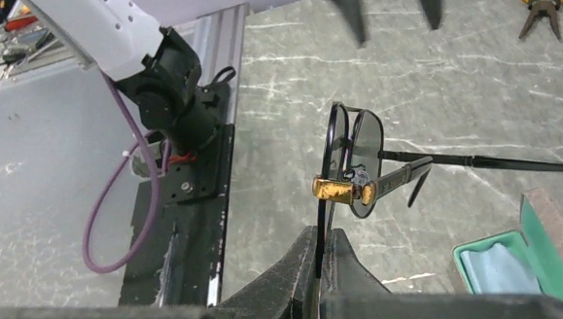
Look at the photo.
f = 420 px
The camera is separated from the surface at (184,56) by 495 mm.
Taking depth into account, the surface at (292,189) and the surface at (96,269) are 246 mm apart.
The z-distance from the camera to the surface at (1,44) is 1019 mm.
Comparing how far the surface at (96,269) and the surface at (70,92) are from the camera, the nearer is the surface at (96,269).
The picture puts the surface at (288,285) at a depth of 91 mm.
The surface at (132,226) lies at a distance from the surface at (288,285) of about 489 mm.
